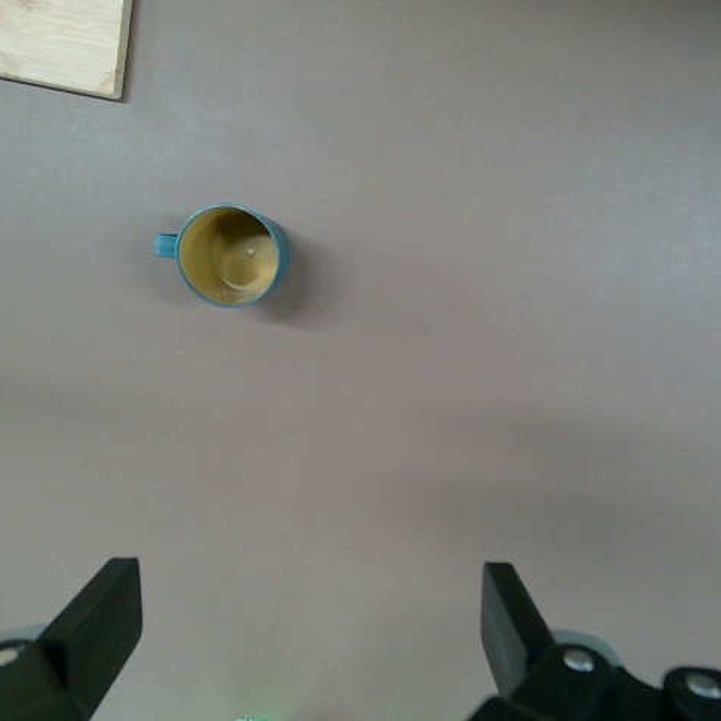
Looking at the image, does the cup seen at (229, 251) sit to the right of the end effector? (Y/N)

N.

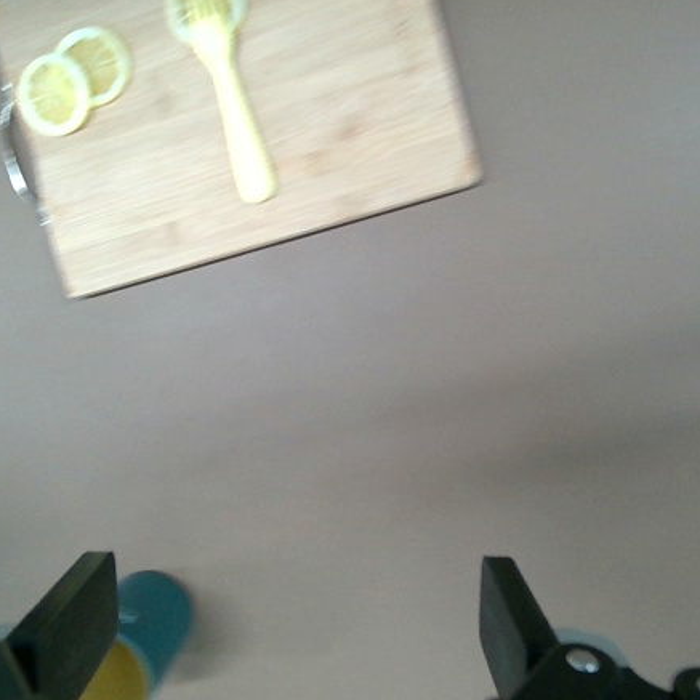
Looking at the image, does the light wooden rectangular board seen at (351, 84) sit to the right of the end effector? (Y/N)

Y.

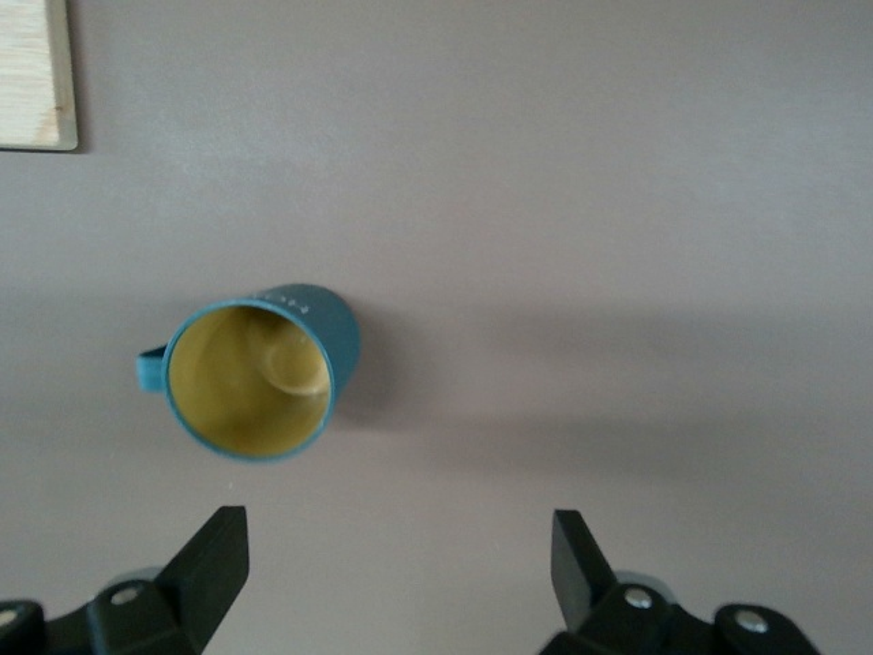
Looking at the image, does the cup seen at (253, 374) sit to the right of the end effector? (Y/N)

N.

